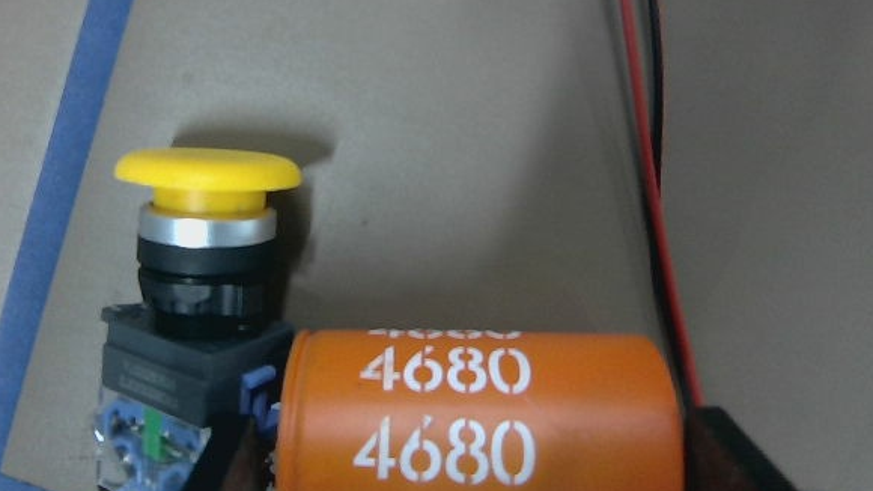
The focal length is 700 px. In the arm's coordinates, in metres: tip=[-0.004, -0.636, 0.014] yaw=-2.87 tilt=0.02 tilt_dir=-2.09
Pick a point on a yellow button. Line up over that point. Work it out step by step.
Yellow button: pixel (205, 262)
Spot straight below the gripper: (464, 426)
Gap right in the image ≈ -0.053 m
Gap up in the image ≈ 0.043 m
Image right, in the arm's axes = (cos(yaw), sin(yaw)) = (cos(-2.87), sin(-2.87)) = (-0.963, -0.268)
Image up, in the arm's axes = (-sin(yaw), cos(yaw)) = (0.268, -0.963)
Move = gap right × image right + gap up × image up = -0.053 × (-0.963, -0.268) + 0.043 × (0.268, -0.963) = (0.063, -0.027) m
Goal = tip + move = (-0.004, -0.636) + (0.063, -0.027) = (0.059, -0.663) m
Distance to move = √(0.063² + (-0.027)²) = 0.069 m
Already lined up (within 0.02 m)? 0.069 ≥ 0.02, so no
